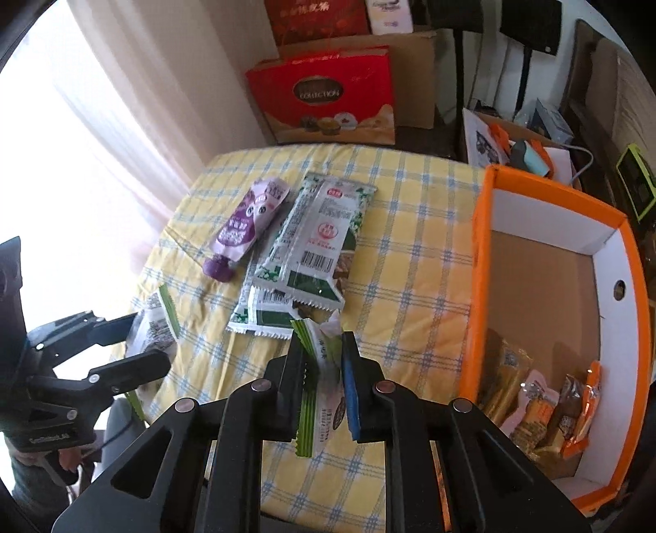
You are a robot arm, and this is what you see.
### Judging by the image, how wide do you think the snack @ [308, 261] is? A rough figure will do.
roughly 66 mm

